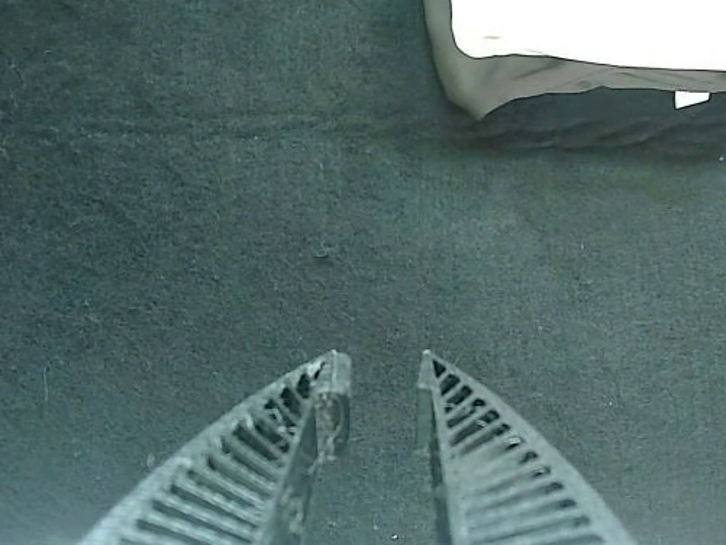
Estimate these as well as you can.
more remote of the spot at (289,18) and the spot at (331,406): The spot at (289,18).
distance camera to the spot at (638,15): 23.0 centimeters.
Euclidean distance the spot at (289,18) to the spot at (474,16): 8.3 centimeters.
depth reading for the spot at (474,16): 22.7 centimeters.
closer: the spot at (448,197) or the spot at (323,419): The spot at (323,419).
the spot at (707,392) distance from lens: 25.8 centimeters.
